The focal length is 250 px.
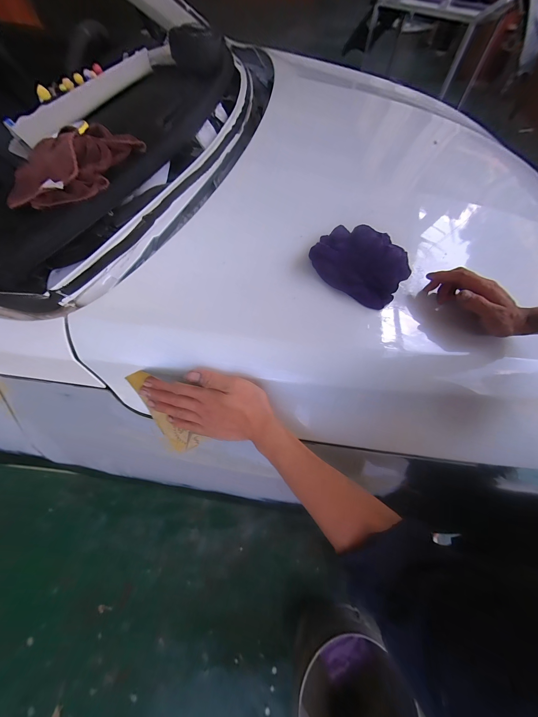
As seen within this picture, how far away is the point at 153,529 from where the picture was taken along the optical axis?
1.006m

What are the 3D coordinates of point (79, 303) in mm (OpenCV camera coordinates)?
(-295, -86, 389)

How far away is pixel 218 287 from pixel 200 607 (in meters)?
1.144

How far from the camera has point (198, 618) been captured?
88.9cm

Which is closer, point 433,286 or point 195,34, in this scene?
point 433,286

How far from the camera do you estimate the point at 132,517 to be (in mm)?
1032

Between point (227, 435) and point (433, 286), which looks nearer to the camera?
point (227, 435)

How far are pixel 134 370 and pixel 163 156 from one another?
537 mm

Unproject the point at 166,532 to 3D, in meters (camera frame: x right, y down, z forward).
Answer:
(-0.409, 0.695, 0.998)

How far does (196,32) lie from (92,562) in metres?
1.746

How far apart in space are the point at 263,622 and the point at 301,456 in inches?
41.59

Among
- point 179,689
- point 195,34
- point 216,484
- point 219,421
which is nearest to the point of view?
point 219,421

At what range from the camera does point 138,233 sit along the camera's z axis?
0.450m

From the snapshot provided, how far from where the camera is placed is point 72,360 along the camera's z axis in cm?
33.6

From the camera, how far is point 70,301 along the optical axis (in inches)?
15.13

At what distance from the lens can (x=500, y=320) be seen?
0.366m

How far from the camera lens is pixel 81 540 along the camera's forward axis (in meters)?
0.982

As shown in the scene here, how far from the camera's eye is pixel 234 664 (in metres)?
0.838

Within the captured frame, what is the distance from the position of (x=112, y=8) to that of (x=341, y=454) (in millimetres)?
1726

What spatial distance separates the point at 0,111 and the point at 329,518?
1989 millimetres

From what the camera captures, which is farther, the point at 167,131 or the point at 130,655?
the point at 130,655

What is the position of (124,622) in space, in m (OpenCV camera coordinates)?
(-0.515, 0.940, 0.889)

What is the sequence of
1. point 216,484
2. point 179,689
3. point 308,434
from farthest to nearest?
point 179,689 > point 216,484 > point 308,434
